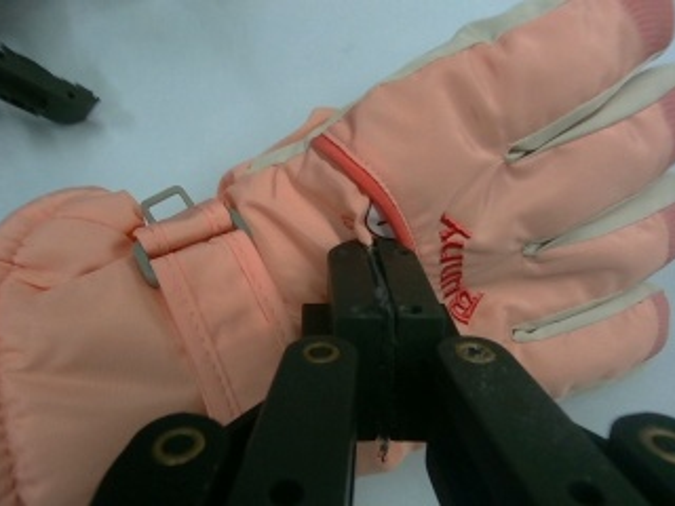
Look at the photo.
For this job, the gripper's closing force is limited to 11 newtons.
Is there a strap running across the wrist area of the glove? Yes, a strap crosses the wrist area of the glove.
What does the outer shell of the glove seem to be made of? It seems to be made of a smooth, padded synthetic fabric.
Find the distance between pixel (317, 197) and the camera. In inches, please. 4.7 inches
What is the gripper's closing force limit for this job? 11 newtons
Say the depth of the pink glove at (298, 235). In inches, please. 4.5 inches
What is the true 3D distance from the pink glove at (298, 235) to pixel (317, 197)? In inches, please. 0.5 inches
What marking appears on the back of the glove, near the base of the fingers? It has red embroidered lettering.
